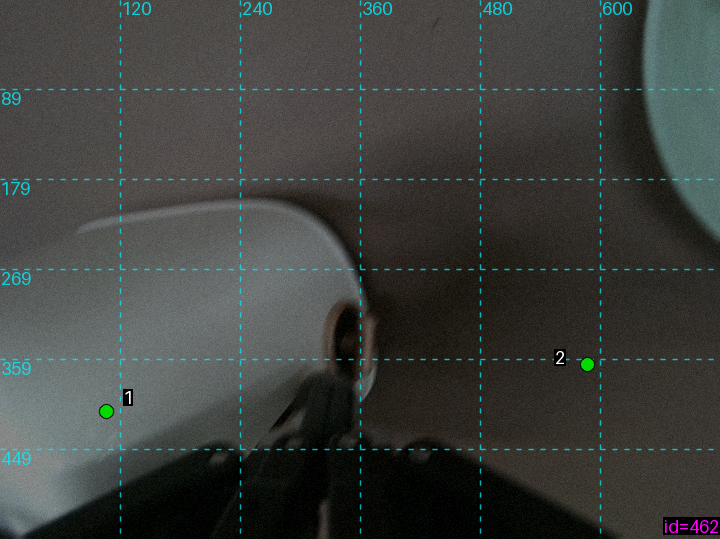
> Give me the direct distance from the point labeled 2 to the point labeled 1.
They're about 19.5 centimeters apart.
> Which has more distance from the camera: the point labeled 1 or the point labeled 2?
The point labeled 2, by depth.
